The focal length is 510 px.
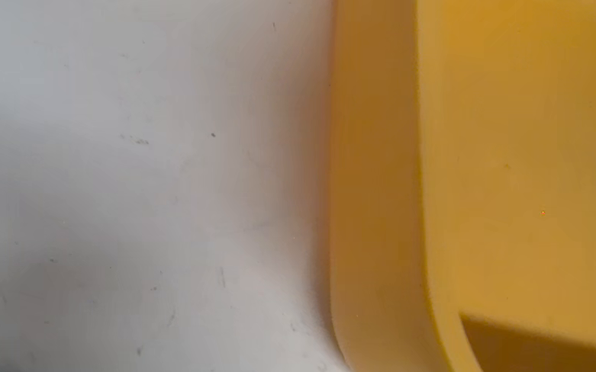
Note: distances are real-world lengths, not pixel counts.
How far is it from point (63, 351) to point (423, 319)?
11.0 cm

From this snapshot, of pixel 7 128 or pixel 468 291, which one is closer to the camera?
pixel 7 128

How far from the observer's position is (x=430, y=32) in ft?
0.565

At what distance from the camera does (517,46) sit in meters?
0.309

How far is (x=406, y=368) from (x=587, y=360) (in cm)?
14.7

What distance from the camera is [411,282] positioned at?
0.504 ft

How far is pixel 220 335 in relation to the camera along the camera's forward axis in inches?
7.35

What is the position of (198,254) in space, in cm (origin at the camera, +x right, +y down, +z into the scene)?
(-3.7, 2.4, 19.2)

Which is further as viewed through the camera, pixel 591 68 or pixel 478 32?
pixel 591 68

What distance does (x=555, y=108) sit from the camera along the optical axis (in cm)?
31.0

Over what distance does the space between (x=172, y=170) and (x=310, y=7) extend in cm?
10.2

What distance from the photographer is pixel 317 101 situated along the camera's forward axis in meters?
0.242

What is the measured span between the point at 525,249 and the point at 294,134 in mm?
120

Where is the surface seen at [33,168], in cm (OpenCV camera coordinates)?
(-9.2, -0.7, 16.8)

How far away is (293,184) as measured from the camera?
22.3cm

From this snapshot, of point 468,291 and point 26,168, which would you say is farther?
point 468,291

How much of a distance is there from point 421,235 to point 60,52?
13.9 centimetres

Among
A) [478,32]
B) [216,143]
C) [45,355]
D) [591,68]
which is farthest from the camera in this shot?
[591,68]

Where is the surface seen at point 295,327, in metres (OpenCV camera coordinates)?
(-0.001, 0.052, 0.204)

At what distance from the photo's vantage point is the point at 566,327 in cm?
27.2

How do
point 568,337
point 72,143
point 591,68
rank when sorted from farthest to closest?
point 591,68 → point 568,337 → point 72,143

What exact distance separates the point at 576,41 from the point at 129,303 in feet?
0.886

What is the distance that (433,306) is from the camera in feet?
0.474
